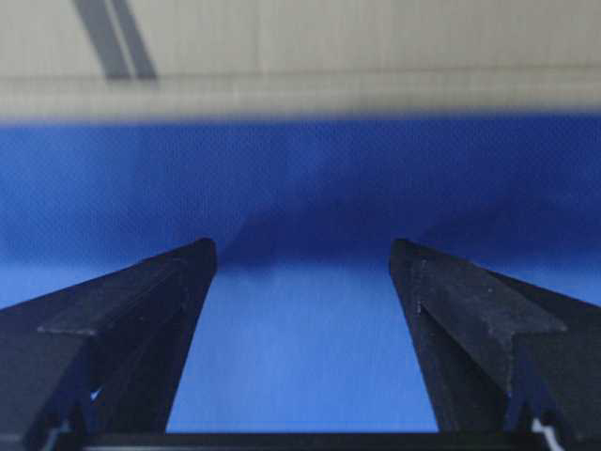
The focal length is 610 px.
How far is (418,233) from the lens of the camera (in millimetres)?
173

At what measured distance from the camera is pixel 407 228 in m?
0.17

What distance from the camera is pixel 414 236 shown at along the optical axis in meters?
0.17
